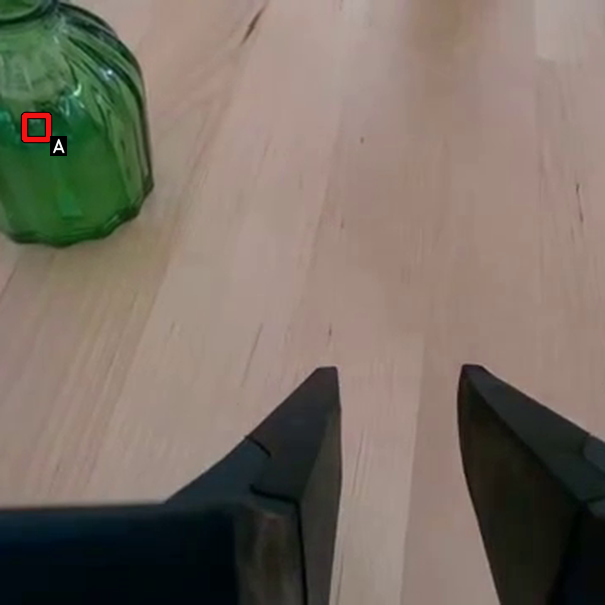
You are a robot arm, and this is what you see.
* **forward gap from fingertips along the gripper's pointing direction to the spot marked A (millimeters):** 65
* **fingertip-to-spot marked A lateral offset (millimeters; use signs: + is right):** -97
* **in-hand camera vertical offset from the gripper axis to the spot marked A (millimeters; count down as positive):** -49
